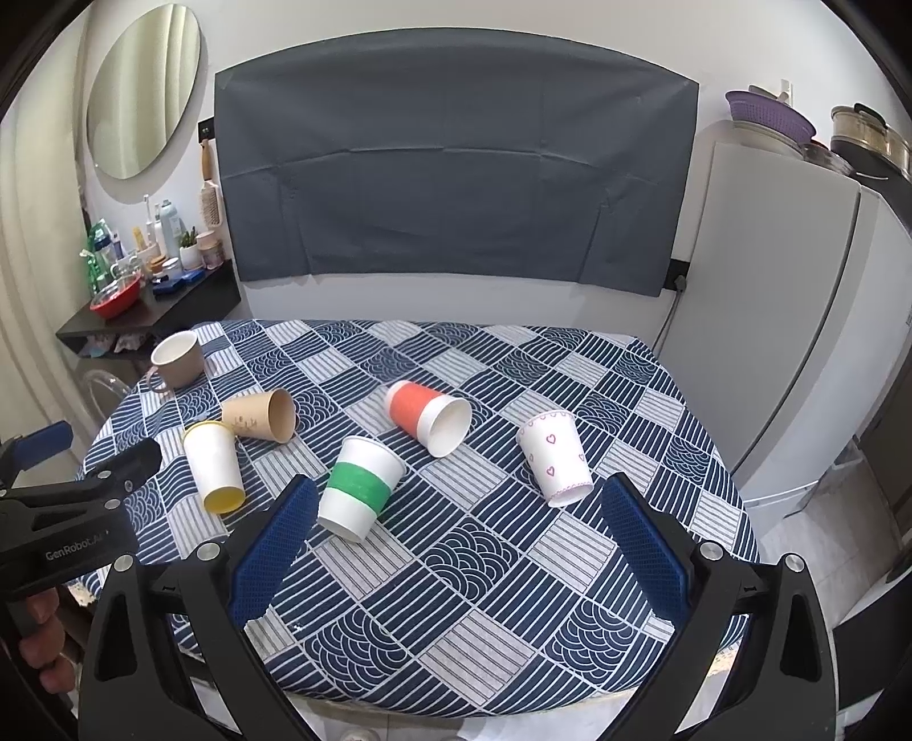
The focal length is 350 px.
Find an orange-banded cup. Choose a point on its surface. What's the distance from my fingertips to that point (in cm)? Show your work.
Where the fingertips would meet: pixel (457, 475), depth ≈ 12.9 cm
Orange-banded cup: pixel (438, 420), depth ≈ 39.1 cm
Forward = object depth - fingertip depth = 39.1 - 12.9 = 26.2 cm
Right of the fingertips ≈ -1.9 cm
Down from the fingertips ≈ 1.1 cm
Straight-line distance = sqrt(forward^2 + right^2 + down^2) = sqrt(26.2^2 + (-1.9)^2 + 1.1^2) = 26.3 cm
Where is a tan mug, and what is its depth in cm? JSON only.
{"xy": [178, 356], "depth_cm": 43.7}
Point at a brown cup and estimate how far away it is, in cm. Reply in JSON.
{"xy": [267, 415], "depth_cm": 36.8}
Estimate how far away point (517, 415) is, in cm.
47.0
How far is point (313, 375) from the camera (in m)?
0.519
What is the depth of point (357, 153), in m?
0.632
